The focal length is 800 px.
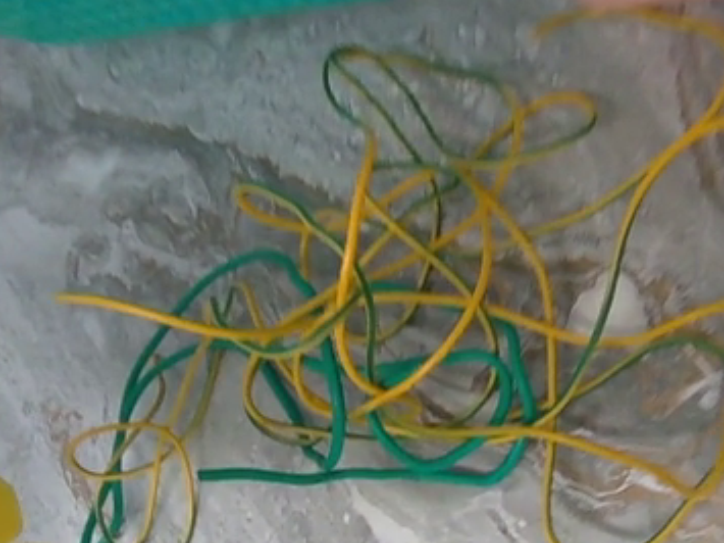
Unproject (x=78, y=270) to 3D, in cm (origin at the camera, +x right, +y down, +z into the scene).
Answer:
(-10.6, 0.0, 31.8)

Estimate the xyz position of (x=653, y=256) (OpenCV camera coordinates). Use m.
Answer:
(0.064, -0.004, 0.168)

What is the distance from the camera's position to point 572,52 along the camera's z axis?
0.19m

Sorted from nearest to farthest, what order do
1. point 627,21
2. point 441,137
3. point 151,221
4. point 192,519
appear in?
point 627,21 → point 441,137 → point 192,519 → point 151,221

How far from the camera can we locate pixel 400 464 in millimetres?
201

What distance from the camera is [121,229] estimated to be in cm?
30.4

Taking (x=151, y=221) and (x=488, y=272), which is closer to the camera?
(x=488, y=272)

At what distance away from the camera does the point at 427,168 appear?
215 mm

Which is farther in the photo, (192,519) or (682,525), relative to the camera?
(192,519)

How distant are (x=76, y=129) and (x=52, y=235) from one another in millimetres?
43

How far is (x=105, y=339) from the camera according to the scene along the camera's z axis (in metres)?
0.30

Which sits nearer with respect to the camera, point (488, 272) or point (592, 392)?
point (592, 392)

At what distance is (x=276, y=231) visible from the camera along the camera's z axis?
0.25 metres

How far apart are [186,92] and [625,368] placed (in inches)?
7.55

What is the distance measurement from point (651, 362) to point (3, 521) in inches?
6.06

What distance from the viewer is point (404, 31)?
0.758 ft

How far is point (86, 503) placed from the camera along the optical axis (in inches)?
11.25

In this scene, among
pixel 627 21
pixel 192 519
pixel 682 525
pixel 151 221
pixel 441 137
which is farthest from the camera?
pixel 151 221

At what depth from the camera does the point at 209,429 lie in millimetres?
252

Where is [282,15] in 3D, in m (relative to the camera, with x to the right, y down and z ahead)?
(-0.025, -0.082, 0.268)

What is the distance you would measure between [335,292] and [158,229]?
96 mm

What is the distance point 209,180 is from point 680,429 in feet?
0.58

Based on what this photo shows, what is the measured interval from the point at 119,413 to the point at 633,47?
7.38 inches
